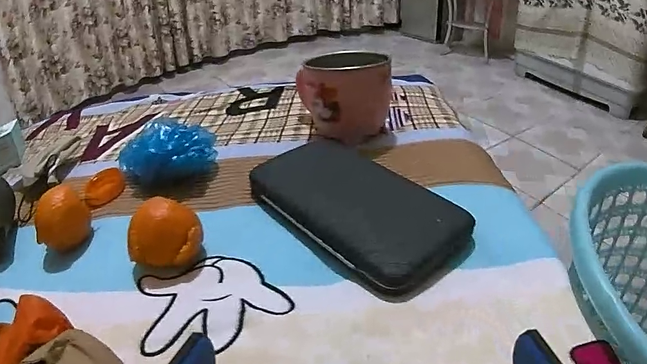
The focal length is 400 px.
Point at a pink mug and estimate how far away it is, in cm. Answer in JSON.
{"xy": [344, 87], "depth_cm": 30.7}
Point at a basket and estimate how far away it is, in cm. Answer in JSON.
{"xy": [637, 259], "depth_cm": 32.5}
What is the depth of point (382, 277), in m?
0.21
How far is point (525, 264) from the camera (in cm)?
22.7
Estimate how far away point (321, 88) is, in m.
0.31
